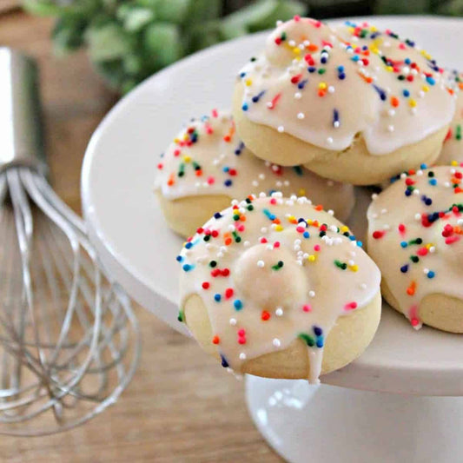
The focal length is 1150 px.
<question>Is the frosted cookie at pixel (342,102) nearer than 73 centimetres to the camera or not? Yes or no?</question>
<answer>yes</answer>
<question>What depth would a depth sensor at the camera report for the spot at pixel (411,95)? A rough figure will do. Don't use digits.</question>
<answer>thirty-four centimetres</answer>
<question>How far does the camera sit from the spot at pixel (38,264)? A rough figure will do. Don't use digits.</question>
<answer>forty-nine centimetres</answer>
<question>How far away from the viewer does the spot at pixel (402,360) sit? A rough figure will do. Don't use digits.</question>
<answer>thirty-one centimetres</answer>
